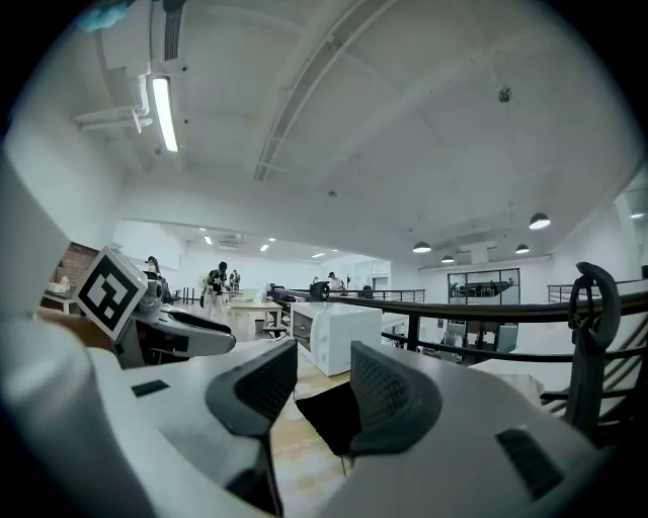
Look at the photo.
Report the depth value at the spot at pixel column 239, row 361.
roughly 0.07m
From the camera, how far is the spot at pixel column 338, row 208?
roughly 3.91m
At what distance from the camera does the spot at pixel column 427, row 246 appear?
roughly 3.69m
Please report the distance between the lens and the spot at pixel column 249, row 356.
roughly 0.07m
depth of the spot at pixel column 372, row 230
roughly 4.43m
The spot at pixel column 308, row 204 or the spot at pixel column 190, row 212: which one is nearer the camera?
the spot at pixel column 190, row 212
